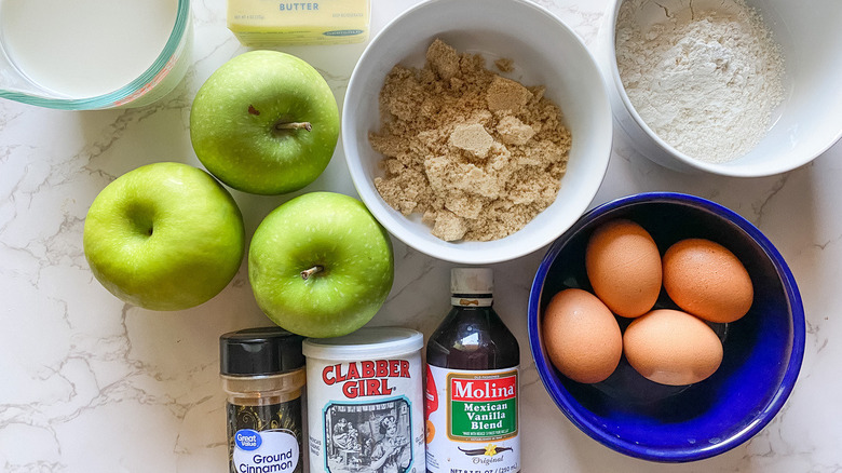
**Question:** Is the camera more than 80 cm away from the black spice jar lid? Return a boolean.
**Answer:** False

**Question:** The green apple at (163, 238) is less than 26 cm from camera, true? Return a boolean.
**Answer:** False

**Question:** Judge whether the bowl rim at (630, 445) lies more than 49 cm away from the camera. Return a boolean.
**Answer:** False

